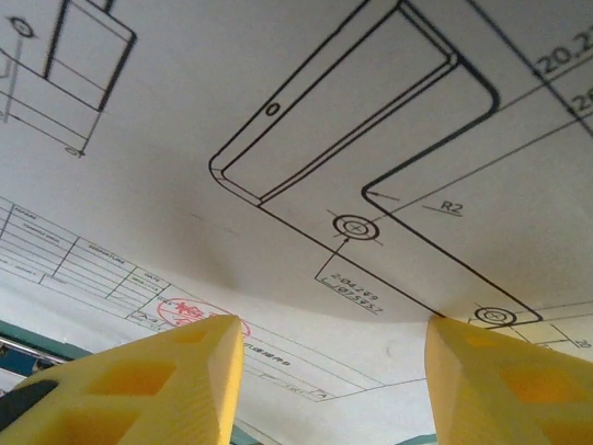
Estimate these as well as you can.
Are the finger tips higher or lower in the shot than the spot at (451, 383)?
higher
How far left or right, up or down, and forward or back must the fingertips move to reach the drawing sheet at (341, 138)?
0.0 cm right / 5.1 cm up / 1.4 cm back
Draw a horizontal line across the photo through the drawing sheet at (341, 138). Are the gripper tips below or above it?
below
